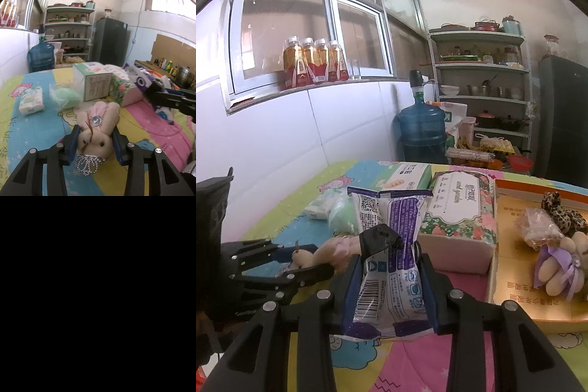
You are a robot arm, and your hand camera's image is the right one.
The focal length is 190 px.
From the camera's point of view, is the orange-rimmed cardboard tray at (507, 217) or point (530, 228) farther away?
The orange-rimmed cardboard tray at (507, 217).
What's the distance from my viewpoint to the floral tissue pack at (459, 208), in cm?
17.8 cm.
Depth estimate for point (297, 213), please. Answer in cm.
33.9 cm.
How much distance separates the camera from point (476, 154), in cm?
89.5 cm.
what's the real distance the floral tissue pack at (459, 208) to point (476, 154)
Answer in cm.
84.6 cm.
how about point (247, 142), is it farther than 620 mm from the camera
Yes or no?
No.
